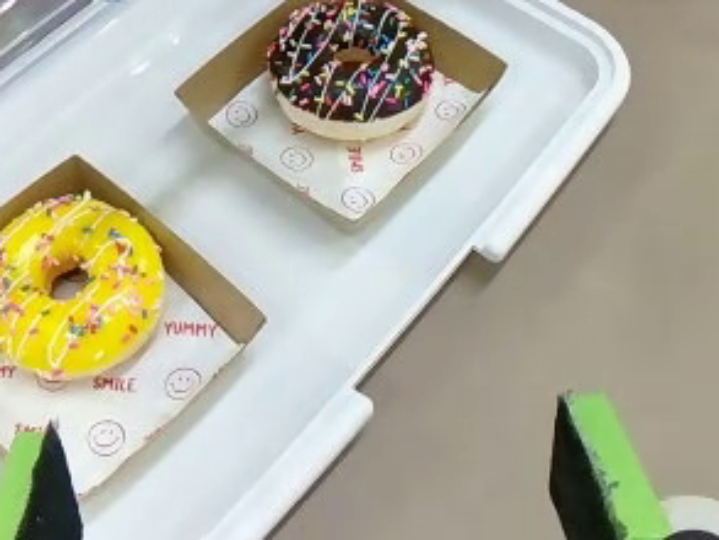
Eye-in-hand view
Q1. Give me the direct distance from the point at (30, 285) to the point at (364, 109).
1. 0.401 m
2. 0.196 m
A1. 2

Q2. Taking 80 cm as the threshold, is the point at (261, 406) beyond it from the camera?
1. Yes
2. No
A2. 2

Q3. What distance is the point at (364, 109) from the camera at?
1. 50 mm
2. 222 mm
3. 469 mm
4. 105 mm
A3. 3

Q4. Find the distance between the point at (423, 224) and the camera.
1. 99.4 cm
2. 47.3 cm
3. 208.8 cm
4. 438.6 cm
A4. 2

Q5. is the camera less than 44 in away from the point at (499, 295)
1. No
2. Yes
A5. 2

